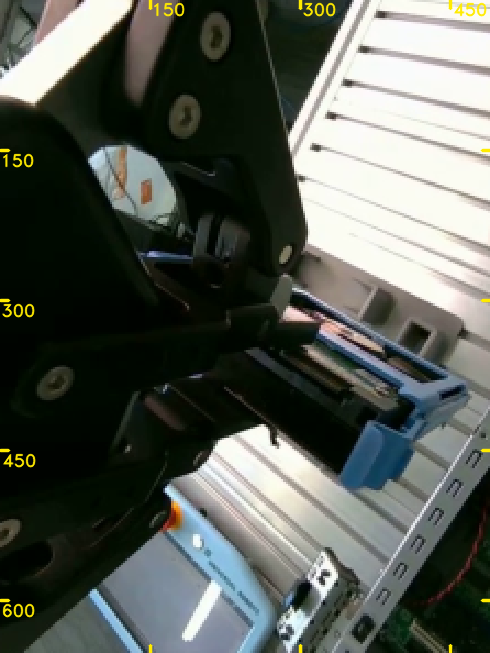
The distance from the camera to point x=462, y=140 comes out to 0.45 m.
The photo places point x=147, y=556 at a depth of 0.58 m.
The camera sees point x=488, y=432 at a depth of 0.27 m.
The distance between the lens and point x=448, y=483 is 0.28 m.
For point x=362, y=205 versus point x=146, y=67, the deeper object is point x=362, y=205.
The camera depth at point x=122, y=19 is 0.07 m.
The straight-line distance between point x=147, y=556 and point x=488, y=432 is 0.48 m.
